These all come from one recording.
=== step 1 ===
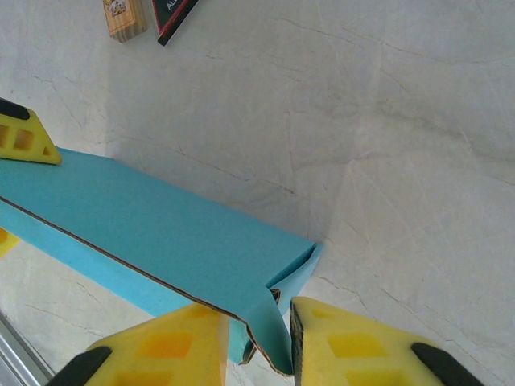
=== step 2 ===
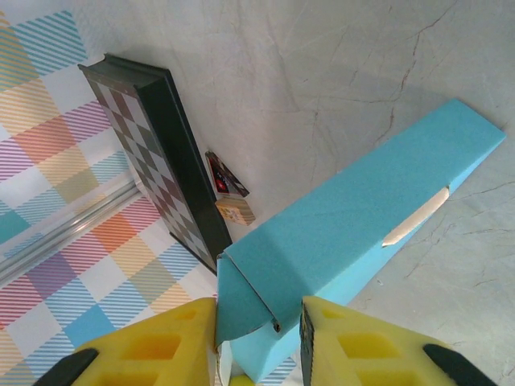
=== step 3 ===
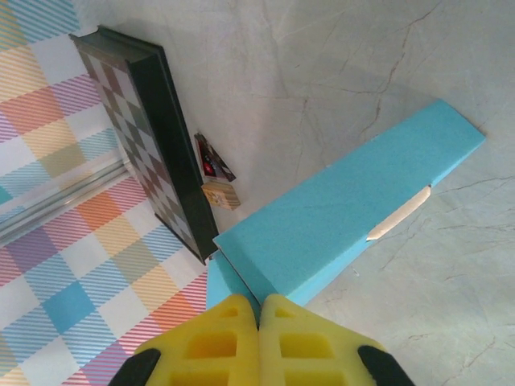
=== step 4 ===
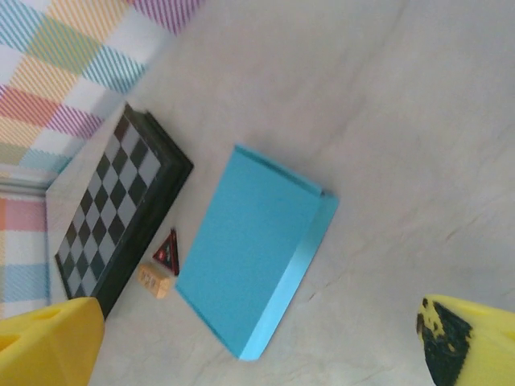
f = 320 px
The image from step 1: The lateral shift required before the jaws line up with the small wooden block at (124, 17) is 0.110 m to the left.
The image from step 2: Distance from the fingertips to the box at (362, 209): 0.052 m.
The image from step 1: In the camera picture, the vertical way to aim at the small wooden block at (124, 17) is up.
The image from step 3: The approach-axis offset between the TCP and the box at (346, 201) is 0.032 m.
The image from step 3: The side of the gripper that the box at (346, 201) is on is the right.
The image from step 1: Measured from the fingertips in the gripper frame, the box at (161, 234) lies 0.037 m to the left, 0.005 m up and 0.034 m forward.
